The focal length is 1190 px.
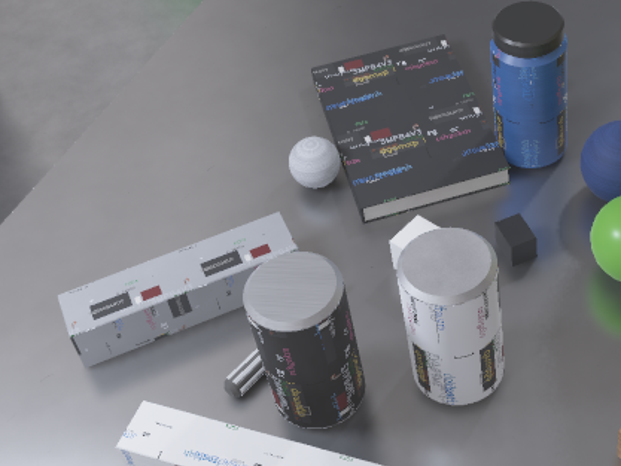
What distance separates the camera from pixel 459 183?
3.154ft

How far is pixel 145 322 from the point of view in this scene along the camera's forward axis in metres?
0.90

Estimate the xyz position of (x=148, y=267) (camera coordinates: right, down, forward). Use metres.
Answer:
(-0.122, 0.026, 0.919)

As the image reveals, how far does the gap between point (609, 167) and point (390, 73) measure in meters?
0.24

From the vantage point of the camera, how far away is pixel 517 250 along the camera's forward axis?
90.1 centimetres

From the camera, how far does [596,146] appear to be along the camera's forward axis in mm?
904

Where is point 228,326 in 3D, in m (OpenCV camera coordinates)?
(-0.062, 0.071, 0.919)

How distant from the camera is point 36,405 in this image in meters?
0.90

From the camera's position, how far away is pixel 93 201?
1.03 meters

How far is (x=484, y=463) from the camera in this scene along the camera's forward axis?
804 millimetres

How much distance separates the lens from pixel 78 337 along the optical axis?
0.89 meters

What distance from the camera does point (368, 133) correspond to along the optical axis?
1011 mm

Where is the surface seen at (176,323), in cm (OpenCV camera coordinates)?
(-10.1, 6.9, 91.6)
